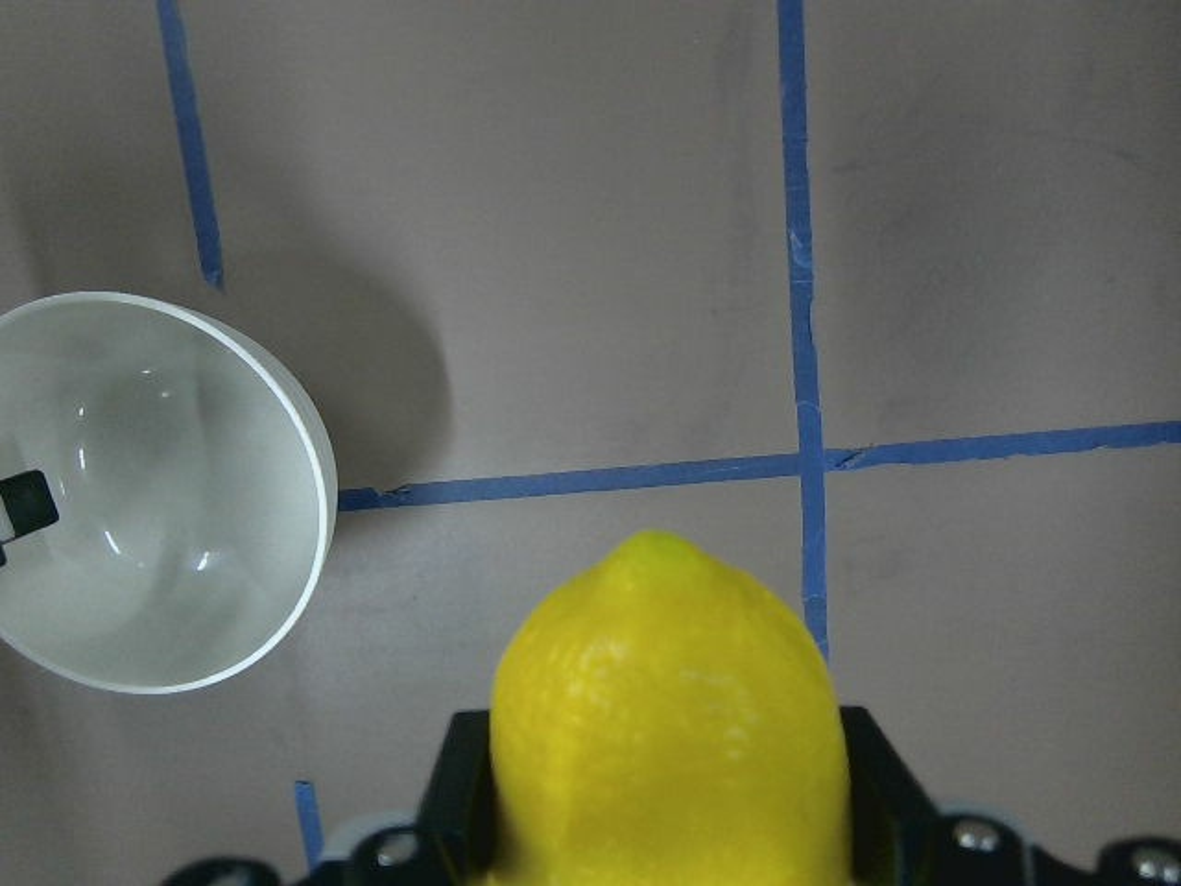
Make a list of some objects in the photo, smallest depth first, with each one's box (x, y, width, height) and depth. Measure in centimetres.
- blue tape: [779, 0, 50, 657], 33.7 cm
- blue tape: [157, 0, 66, 288], 35.1 cm
- blue tape: [827, 421, 354, 52], 36.0 cm
- blue tape: [338, 454, 461, 57], 36.8 cm
- white bowl: [0, 292, 336, 402], 38.2 cm
- blue tape: [295, 781, 28, 88], 41.6 cm

